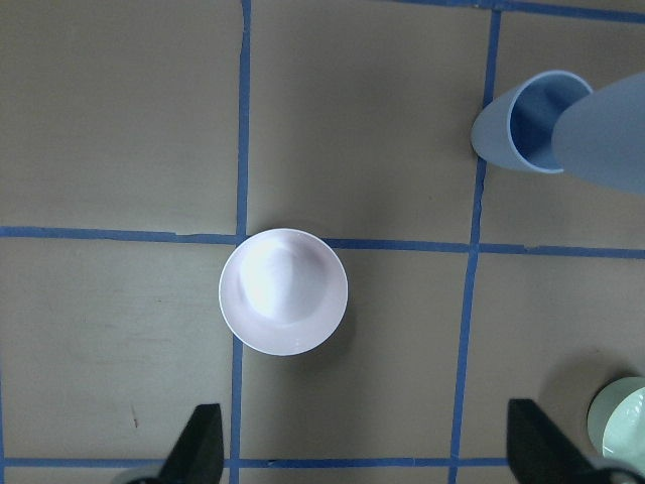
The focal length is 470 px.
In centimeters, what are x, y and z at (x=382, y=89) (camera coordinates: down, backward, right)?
(-14.9, -46.3, 5.1)

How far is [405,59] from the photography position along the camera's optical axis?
0.460m

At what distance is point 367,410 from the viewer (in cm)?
52.3

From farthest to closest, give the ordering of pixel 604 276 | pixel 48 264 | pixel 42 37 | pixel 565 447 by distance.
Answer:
1. pixel 604 276
2. pixel 48 264
3. pixel 42 37
4. pixel 565 447

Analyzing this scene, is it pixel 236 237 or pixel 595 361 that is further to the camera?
pixel 595 361

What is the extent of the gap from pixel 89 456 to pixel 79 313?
0.161 metres

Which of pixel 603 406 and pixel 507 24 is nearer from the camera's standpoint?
pixel 507 24

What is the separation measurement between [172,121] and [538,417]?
16.57 inches

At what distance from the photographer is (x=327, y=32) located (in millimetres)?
449

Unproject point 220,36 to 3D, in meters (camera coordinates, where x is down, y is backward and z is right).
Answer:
(-0.191, -0.442, -0.104)

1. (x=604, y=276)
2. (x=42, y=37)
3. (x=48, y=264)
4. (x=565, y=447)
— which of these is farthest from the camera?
(x=604, y=276)

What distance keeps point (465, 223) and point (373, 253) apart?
102 mm

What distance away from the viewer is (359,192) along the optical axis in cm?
48.1

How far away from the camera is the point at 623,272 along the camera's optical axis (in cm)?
52.0

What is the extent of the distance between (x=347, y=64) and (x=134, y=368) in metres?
0.379

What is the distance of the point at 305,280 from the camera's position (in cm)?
48.6

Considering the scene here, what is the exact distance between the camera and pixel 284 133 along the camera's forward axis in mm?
464

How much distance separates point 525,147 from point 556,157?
0.306 ft

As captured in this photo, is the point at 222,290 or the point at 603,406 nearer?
the point at 222,290

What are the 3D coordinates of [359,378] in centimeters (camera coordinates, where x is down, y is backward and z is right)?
(15.1, -51.6, 3.1)

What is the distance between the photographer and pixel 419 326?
51.1 cm

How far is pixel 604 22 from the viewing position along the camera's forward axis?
0.467 m

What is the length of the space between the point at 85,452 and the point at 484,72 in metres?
0.576
